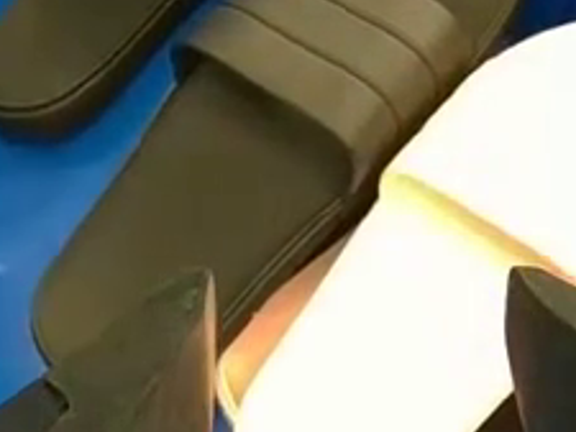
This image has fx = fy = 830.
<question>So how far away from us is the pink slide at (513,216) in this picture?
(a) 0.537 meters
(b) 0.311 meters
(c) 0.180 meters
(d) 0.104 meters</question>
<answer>(b) 0.311 meters</answer>
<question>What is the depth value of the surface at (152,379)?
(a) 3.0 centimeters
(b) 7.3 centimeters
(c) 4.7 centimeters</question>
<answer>(b) 7.3 centimeters</answer>
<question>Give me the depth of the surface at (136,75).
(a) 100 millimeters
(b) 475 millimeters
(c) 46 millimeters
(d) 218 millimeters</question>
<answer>(b) 475 millimeters</answer>
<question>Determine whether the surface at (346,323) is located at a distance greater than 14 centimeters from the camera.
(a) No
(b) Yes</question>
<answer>(b) Yes</answer>
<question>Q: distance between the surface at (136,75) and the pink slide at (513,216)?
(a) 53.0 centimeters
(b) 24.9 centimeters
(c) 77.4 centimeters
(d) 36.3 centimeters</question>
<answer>(b) 24.9 centimeters</answer>
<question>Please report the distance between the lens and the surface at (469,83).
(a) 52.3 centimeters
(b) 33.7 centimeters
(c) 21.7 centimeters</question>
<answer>(b) 33.7 centimeters</answer>
